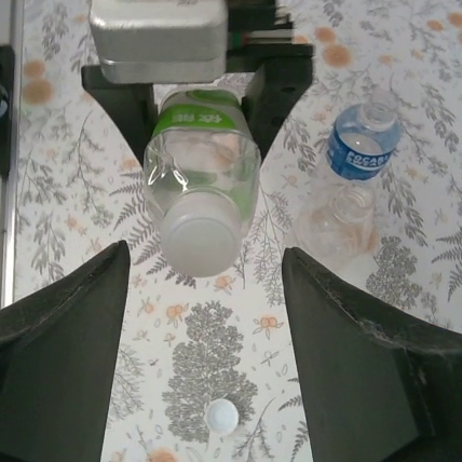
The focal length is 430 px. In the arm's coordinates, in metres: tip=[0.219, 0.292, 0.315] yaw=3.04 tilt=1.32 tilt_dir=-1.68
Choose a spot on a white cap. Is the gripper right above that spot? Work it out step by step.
White cap: at (202, 227)
Going straight down, the gripper lands at: (203, 276)
Error right in the picture ≈ -0.001 m
Error up in the picture ≈ 0.015 m
Picture right, in the arm's axes = (cos(yaw), sin(yaw)) = (cos(3.04), sin(3.04)) = (-0.995, 0.101)
Picture up, in the arm's axes = (-sin(yaw), cos(yaw)) = (-0.101, -0.995)
Move = error right × picture right + error up × picture up = -0.001 × (-0.995, 0.101) + 0.015 × (-0.101, -0.995) = (-0.001, -0.015) m
New position = tip + move = (0.219, 0.292) + (-0.001, -0.015) = (0.218, 0.277) m
Distance to move = √((-0.001)² + (-0.015)²) = 0.015 m
Lined up (within 0.02 m)? 0.015 < 0.02, so yes
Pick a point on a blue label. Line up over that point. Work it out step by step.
Blue label: at (351, 164)
Going straight down, the gripper lands at: (203, 276)
Error right in the picture ≈ 0.141 m
Error up in the picture ≈ 0.160 m
Picture right, in the arm's axes = (cos(yaw), sin(yaw)) = (cos(3.04), sin(3.04)) = (-0.995, 0.101)
Picture up, in the arm's axes = (-sin(yaw), cos(yaw)) = (-0.101, -0.995)
Move = error right × picture right + error up × picture up = 0.141 × (-0.995, 0.101) + 0.160 × (-0.101, -0.995) = (-0.156, -0.145) m
New position = tip + move = (0.219, 0.292) + (-0.156, -0.145) = (0.063, 0.147) m
Distance to move = √((-0.156)² + (-0.145)²) = 0.213 m
Lined up to begin with (within 0.02 m)? 0.213 ≥ 0.02, so no
